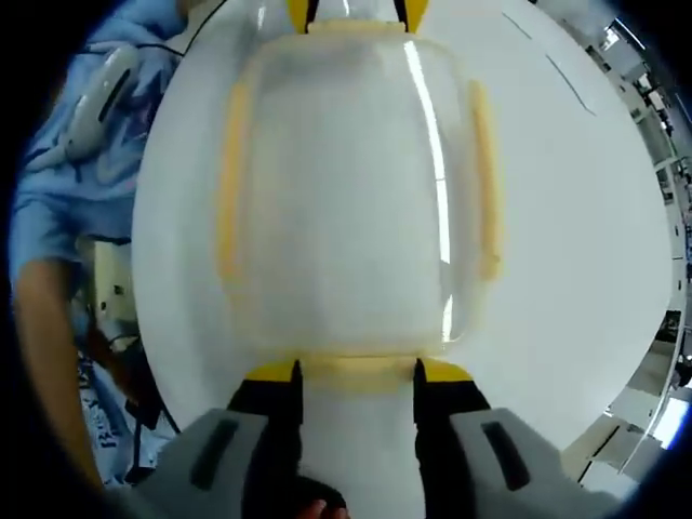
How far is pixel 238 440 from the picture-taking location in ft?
0.126

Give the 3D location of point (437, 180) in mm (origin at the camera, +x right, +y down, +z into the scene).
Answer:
(50, -52, 132)

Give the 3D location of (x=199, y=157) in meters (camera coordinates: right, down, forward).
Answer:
(-0.125, -0.082, 0.133)

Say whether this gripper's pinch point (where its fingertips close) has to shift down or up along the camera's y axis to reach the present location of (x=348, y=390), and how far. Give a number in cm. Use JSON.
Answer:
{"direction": "down", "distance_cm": 2.4}

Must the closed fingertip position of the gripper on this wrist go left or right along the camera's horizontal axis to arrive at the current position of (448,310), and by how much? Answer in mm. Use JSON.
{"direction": "right", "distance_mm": 42}

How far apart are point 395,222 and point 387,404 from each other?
0.375 ft

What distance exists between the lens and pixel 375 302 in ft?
0.419

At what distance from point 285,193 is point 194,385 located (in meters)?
0.162

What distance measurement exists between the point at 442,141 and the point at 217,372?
22.5 centimetres

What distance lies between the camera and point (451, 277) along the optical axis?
12.9 cm

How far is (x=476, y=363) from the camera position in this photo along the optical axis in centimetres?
12.6

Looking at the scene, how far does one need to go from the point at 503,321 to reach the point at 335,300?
112 millimetres

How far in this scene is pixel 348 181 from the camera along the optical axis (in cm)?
13.2

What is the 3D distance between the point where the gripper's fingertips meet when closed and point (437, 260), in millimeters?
67

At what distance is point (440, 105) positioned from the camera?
136mm

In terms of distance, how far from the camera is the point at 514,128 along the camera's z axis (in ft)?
0.447

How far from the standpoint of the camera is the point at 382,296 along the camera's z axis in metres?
0.128

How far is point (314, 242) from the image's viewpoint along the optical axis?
12.9 cm

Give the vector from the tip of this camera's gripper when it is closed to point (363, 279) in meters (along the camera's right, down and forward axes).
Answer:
(-0.008, -0.046, 0.001)

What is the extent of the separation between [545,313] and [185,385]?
289 millimetres

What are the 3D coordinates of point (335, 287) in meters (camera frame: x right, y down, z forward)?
(-0.013, 0.014, 0.128)

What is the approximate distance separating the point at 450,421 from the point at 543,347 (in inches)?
5.46
